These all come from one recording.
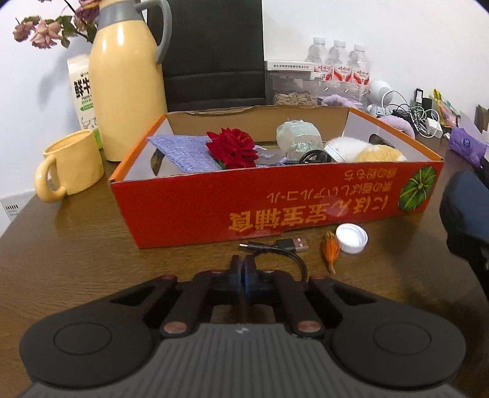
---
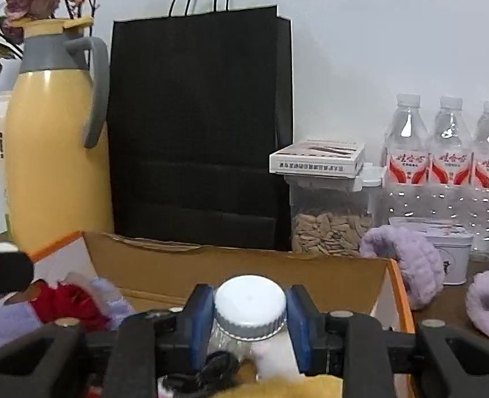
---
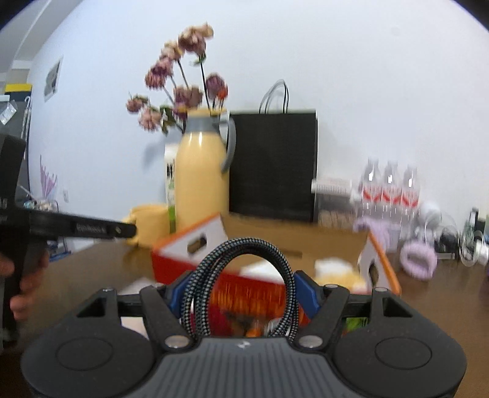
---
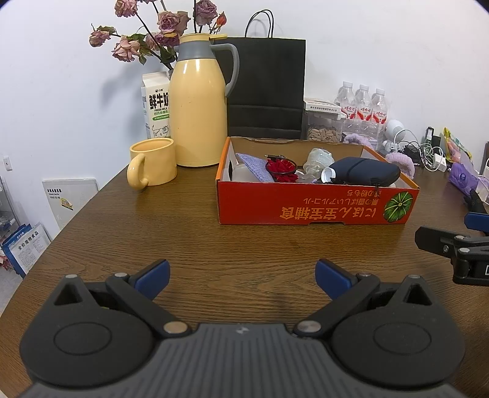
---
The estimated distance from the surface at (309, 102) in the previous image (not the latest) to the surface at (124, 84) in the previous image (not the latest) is 873 millimetres.
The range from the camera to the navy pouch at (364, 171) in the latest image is 323 millimetres.
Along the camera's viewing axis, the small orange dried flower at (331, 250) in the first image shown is 172 millimetres out.
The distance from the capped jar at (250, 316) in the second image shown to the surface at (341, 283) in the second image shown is 283 millimetres.
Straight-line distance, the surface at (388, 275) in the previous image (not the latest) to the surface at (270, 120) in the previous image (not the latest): 484 millimetres.
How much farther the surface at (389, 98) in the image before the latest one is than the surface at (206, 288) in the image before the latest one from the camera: 395 millimetres.
